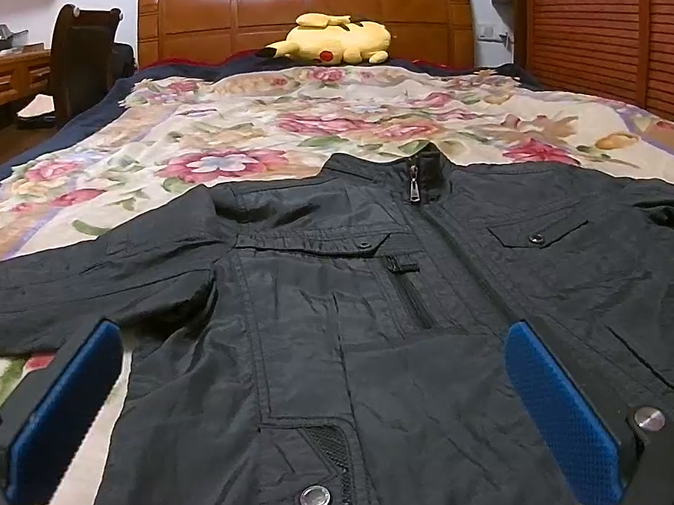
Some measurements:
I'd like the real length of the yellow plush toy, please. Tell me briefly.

Maybe 0.4 m.

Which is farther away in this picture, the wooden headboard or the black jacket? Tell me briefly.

That's the wooden headboard.

